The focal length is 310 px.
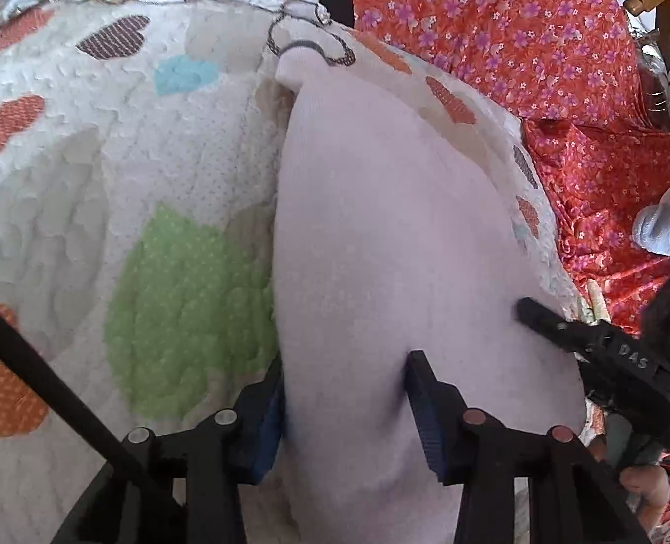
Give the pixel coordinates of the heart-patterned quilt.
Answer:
(82,185)

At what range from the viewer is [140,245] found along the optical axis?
120 mm

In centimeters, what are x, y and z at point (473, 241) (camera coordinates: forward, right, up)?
(19.3, 9.4, 2.2)

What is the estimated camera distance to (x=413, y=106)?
0.275 metres

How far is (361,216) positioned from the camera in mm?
132

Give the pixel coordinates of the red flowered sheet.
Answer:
[503, 21]

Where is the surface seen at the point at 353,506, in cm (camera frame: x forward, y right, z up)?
(8.9, 0.6, -8.7)

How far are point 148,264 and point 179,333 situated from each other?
35mm

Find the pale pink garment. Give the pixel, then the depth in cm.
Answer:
(394, 224), 14.3 cm

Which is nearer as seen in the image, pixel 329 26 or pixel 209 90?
pixel 209 90

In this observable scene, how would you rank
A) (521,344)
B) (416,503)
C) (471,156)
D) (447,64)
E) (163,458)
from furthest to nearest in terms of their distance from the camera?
1. (447,64)
2. (471,156)
3. (521,344)
4. (416,503)
5. (163,458)

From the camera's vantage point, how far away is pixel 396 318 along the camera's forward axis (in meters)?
0.123

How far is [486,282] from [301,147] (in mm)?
137

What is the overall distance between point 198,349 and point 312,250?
64 millimetres

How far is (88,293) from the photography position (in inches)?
3.99

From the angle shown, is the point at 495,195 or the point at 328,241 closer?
the point at 328,241

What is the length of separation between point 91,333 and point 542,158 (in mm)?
644

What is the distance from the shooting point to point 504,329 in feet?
0.554

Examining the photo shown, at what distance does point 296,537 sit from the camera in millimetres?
97

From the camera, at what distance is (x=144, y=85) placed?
151 millimetres
